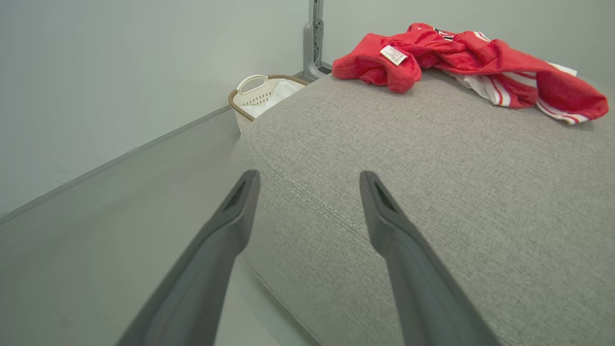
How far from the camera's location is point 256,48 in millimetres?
746

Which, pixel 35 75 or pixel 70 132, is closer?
pixel 35 75

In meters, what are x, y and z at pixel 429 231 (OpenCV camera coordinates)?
(0.090, 0.043, 0.185)

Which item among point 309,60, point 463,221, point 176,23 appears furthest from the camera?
point 309,60

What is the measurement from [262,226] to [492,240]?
0.601ft

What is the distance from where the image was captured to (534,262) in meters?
0.17

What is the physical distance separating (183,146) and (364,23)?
2.283 ft

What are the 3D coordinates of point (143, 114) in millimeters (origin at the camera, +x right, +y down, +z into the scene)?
(-391, -140, 575)

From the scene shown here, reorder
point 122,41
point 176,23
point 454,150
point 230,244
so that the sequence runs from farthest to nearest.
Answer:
point 176,23 → point 122,41 → point 454,150 → point 230,244

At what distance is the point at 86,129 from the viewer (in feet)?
1.62

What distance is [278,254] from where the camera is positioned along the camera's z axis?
232mm

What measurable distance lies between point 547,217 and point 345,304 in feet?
0.55

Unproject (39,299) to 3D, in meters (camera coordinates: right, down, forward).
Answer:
(-0.411, 0.196, 0.353)

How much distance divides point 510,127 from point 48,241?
0.71 meters

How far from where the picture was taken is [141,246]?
0.43m

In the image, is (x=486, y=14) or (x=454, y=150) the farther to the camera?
(x=486, y=14)

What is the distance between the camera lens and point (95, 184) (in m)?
0.52

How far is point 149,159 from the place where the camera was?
577 millimetres

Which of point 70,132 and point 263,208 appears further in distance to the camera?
point 70,132

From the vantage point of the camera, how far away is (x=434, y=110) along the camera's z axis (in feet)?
0.88

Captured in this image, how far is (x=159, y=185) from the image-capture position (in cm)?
52.6

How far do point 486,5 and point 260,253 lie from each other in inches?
30.73

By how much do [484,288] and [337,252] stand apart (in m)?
0.10
